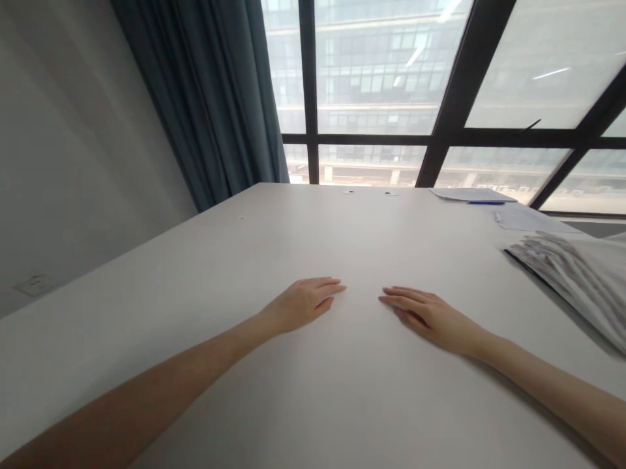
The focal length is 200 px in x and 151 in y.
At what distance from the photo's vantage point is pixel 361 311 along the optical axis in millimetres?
327

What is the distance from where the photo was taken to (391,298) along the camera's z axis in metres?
0.325

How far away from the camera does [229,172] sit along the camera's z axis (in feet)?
4.462

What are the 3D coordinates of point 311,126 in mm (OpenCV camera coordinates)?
(-6, -878, 1255)

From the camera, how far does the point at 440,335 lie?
259 mm

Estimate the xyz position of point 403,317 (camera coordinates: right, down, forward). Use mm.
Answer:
(143, 172, 306)

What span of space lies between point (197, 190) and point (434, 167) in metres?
1.571

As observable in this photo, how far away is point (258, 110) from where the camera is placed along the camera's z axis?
1137 mm

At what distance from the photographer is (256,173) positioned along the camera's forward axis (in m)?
1.335

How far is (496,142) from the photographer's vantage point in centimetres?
114.1

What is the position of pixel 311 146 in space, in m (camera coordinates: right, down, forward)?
(-0.001, -0.781, 1.366)

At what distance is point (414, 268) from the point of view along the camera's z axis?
443mm

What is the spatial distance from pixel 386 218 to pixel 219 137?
1191 millimetres

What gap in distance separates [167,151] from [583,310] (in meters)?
1.791

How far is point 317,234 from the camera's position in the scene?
1.963 feet

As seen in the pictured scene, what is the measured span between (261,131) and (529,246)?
4.487 feet
